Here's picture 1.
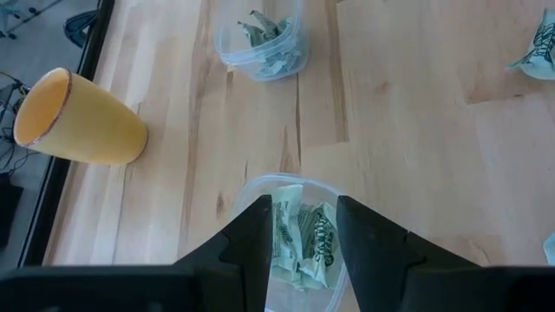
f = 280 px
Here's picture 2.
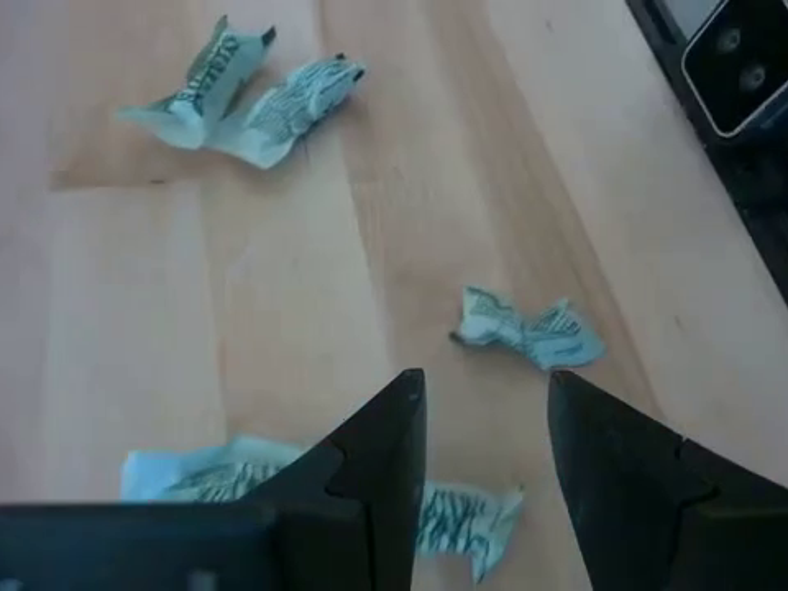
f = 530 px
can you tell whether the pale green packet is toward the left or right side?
left

